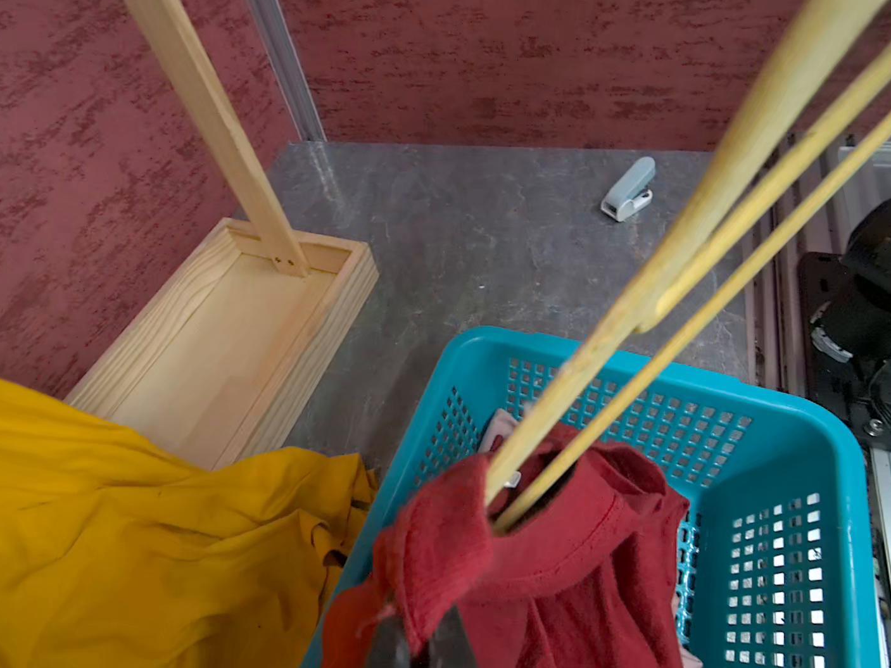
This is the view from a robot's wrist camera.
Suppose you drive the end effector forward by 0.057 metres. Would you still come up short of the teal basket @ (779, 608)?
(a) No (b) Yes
b
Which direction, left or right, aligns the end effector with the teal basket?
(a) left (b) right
b
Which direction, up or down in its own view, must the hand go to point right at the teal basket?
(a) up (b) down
b
